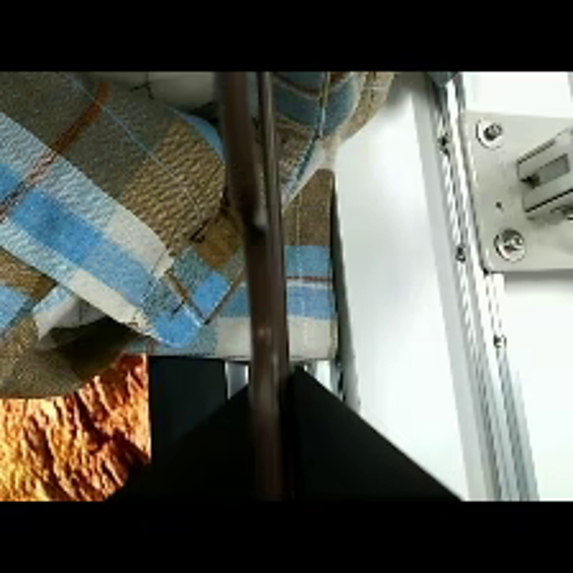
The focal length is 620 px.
i need the depth for the point at (310, 198)
In mm, please. Answer in JSON.
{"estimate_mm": 334}
Where along the depth axis is the point at (321, 226), counting from the camera in mm? Answer in JSON.
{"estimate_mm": 334}
Between the point at (538, 177) and the point at (108, 395), which is at greater depth? Answer in JSON.
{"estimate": "point at (538, 177)"}
Which is nearer to the camera, would you say: the point at (553, 257) or the point at (98, 433)? Answer in JSON.
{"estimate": "point at (98, 433)"}
Could you estimate how far the point at (244, 321) is from the camera in mm? Answer in JSON.
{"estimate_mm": 307}
